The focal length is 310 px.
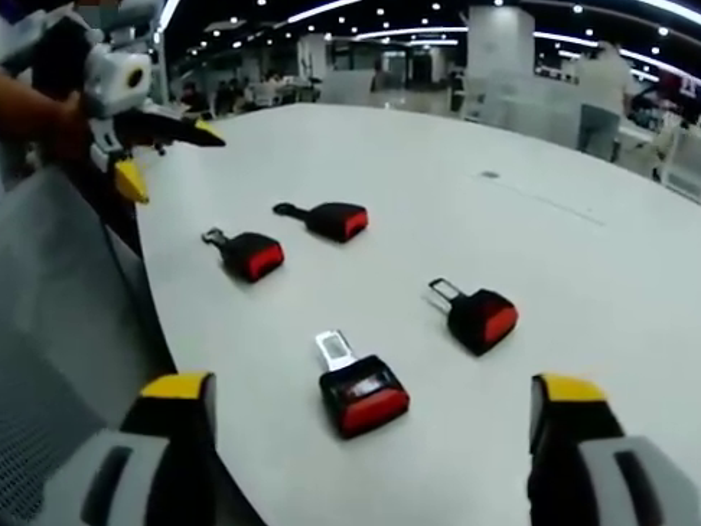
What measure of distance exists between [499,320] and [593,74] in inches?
96.74

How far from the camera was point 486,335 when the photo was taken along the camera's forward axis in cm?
21.2

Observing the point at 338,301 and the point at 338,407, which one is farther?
the point at 338,301

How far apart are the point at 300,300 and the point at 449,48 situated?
617.0 cm

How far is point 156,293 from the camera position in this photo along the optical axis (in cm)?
30.0

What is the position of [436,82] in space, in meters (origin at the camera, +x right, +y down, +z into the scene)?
(1.643, -3.463, 4.966)

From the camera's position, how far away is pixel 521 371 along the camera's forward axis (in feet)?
0.67

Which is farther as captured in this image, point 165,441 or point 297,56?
point 297,56

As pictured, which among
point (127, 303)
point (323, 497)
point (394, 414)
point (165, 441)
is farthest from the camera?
point (127, 303)

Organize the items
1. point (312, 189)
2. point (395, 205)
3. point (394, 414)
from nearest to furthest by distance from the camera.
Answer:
point (394, 414)
point (395, 205)
point (312, 189)

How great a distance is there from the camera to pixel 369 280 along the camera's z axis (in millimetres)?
309

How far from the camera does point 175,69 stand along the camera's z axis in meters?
4.57

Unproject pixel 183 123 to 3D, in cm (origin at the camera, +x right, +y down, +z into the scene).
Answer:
(-18.9, -15.3, 27.8)

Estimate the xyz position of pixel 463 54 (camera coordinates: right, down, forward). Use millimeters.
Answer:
(2091, -3870, 4400)

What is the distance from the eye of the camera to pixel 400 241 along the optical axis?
36.7 cm

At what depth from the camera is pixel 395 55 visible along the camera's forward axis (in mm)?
5049

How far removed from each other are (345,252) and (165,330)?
0.22 meters

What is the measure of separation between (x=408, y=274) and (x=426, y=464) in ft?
0.64

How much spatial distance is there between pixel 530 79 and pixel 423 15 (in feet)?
17.49

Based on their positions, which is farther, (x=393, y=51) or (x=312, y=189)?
(x=393, y=51)

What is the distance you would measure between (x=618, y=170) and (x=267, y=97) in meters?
5.67

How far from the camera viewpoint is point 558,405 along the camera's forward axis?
0.10 metres

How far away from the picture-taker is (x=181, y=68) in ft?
15.14
